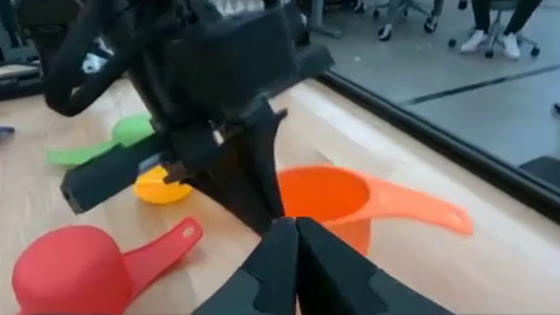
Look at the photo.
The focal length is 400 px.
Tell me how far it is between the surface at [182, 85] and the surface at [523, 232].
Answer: Around 30.3 cm.
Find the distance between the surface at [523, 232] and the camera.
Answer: Around 34.4 cm.
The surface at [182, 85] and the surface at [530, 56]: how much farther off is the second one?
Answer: Around 305.2 cm.
